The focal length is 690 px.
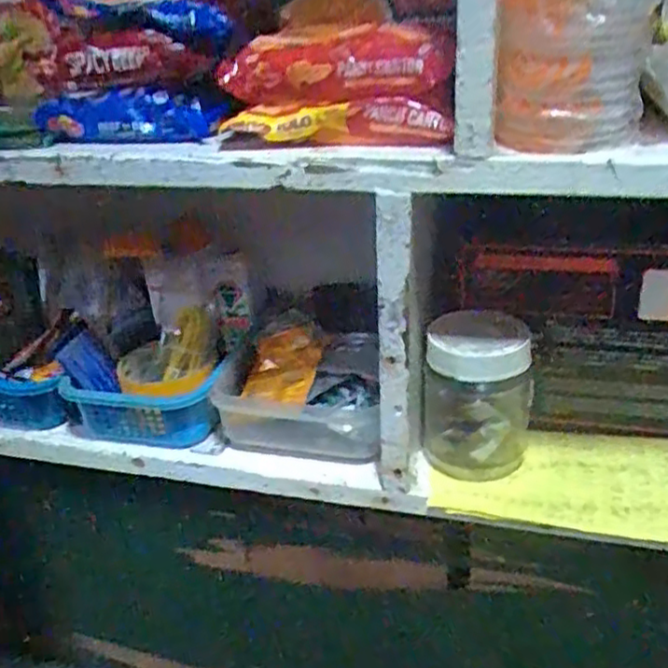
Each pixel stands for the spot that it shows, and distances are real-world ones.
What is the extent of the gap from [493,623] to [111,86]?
2.759 ft

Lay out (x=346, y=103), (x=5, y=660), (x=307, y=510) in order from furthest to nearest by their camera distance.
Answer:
(x=5, y=660) > (x=307, y=510) > (x=346, y=103)

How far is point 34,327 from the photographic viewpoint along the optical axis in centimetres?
69.9

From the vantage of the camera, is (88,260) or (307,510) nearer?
(88,260)

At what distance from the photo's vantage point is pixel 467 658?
96.3cm

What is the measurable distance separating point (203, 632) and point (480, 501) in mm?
699

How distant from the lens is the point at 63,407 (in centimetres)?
57.0

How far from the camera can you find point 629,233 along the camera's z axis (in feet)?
1.49

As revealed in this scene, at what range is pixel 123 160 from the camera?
17.41 inches

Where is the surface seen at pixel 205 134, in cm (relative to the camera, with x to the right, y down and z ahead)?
(-8.6, -13.4, 46.6)

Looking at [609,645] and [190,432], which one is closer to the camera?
[190,432]

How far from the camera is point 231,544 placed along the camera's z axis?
2.981 feet

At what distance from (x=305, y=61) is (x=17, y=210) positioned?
267 millimetres

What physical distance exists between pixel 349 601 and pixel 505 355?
621 mm

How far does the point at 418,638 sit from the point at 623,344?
0.64 m

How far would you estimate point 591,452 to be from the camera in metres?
0.50

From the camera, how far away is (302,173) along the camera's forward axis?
40.0 centimetres

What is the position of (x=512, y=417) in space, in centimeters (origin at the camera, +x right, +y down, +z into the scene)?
(12.3, 5.7, 47.4)

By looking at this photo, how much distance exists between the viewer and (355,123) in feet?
1.33

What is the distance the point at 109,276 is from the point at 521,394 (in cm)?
38.6

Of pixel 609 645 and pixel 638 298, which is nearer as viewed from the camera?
pixel 638 298

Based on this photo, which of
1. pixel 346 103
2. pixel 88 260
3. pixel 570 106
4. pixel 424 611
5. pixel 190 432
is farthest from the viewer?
pixel 424 611

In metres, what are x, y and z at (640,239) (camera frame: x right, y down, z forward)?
(0.201, -0.062, 0.454)
